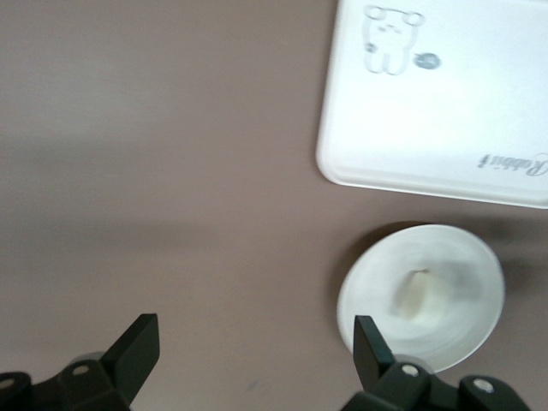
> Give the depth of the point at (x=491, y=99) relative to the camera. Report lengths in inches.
The point at (x=491, y=99) sits about 14.1 inches away.
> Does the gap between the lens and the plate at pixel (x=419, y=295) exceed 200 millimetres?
yes
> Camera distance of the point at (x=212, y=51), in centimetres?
The depth is 33.3 centimetres.
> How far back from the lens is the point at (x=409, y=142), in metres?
Maybe 0.363 metres.
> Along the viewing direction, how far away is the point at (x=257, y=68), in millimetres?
I'd say 339 millimetres.
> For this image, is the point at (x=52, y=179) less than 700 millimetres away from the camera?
yes
